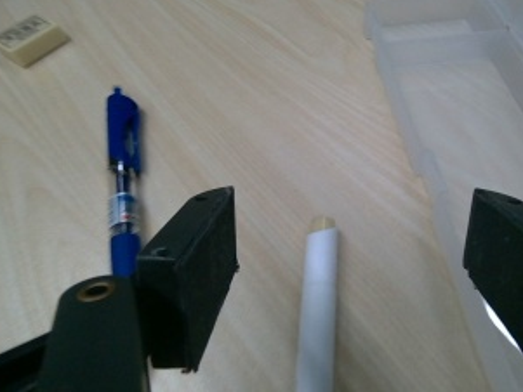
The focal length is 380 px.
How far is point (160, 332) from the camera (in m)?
0.068
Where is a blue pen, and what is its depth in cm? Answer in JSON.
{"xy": [124, 117], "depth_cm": 19.0}
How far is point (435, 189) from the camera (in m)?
0.172
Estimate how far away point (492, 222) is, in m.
0.087
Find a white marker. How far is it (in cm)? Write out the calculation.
Pixel: (315, 356)
Edge pixels: (302, 303), (335, 305)
Span in pixels = sqrt((335 - 302)**2 + (305 - 303)**2) = 33 px
True span ~ 1.2 cm
Distance from the camera = focal length * true span / span in pixels = 380 * 1.2 / 33 = 13.8 cm
